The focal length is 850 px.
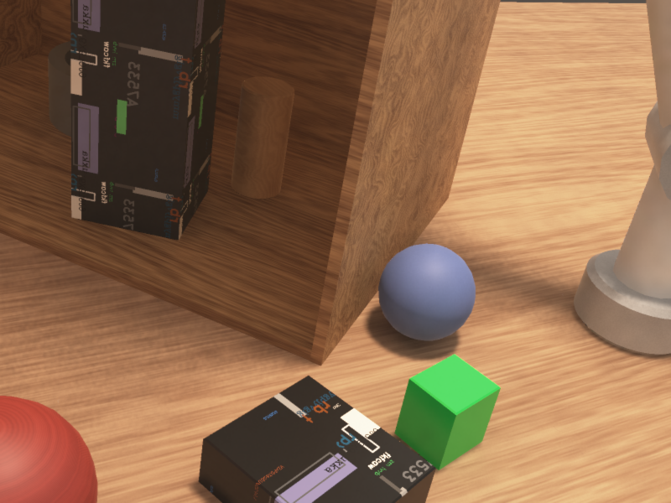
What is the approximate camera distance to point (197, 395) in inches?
17.17

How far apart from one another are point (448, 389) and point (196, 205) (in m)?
0.24

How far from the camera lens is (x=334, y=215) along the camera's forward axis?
60.3 centimetres

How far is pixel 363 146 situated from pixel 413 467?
149 millimetres

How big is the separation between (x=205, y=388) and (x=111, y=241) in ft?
0.45

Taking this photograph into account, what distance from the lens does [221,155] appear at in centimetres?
65.3

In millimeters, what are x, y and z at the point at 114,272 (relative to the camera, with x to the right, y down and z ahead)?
(-131, 13, 505)

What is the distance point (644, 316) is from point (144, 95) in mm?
325

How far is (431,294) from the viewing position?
0.47m

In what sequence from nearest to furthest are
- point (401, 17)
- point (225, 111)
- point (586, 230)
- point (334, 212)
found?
point (401, 17), point (334, 212), point (586, 230), point (225, 111)

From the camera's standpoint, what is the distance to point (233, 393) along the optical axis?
1.448 feet

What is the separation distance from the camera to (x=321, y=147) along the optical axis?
0.69m

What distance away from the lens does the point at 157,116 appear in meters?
0.50

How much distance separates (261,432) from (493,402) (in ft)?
0.39

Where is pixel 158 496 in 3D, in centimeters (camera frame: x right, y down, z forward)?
(-7.8, 10.9, 37.8)

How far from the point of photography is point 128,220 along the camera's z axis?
1.769ft

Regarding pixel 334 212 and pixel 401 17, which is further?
pixel 334 212

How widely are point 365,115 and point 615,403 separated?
228 mm

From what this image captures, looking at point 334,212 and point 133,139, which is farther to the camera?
point 334,212

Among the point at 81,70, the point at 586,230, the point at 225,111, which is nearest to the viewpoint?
the point at 81,70

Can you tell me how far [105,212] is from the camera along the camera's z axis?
538mm

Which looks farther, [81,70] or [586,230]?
[586,230]

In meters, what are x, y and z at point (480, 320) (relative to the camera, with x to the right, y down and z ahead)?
(0.091, 0.043, 0.534)
